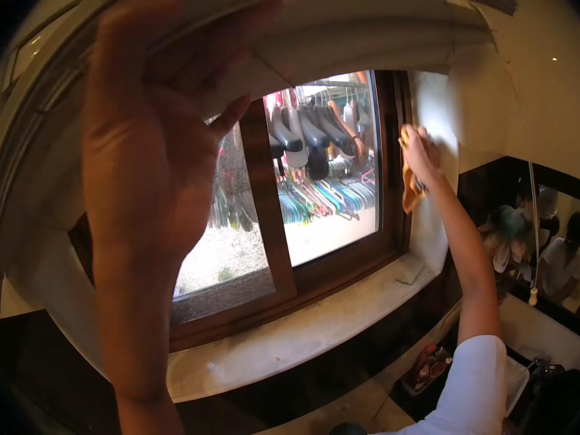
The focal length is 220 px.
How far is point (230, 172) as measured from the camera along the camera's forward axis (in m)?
0.333

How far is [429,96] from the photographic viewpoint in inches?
14.06

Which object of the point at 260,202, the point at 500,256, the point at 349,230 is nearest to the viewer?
the point at 260,202

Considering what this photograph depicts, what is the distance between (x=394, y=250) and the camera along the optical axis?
54.9 centimetres

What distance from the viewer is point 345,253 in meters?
0.501

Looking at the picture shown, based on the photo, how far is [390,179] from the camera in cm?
48.2

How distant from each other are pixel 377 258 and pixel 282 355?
33.6 centimetres

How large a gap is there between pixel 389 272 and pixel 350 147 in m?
0.327

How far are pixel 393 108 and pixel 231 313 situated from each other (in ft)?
1.798

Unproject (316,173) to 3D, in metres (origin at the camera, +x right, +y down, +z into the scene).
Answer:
(0.053, -0.089, 0.449)

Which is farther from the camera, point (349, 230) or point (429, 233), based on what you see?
point (349, 230)

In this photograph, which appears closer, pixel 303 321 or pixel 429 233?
pixel 303 321

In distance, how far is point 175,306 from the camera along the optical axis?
354mm

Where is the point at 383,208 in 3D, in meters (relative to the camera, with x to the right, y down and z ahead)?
(0.226, -0.021, 0.506)

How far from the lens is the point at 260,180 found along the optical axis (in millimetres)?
345

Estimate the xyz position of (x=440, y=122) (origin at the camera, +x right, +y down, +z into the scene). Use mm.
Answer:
(320, -203, 361)

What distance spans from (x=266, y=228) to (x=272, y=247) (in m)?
0.038

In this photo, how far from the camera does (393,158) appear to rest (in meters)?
0.467

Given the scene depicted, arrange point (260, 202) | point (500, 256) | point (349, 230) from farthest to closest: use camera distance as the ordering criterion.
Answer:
point (349, 230)
point (500, 256)
point (260, 202)

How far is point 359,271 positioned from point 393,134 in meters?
0.336

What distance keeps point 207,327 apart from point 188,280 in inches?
4.62

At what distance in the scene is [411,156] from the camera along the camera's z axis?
366 millimetres
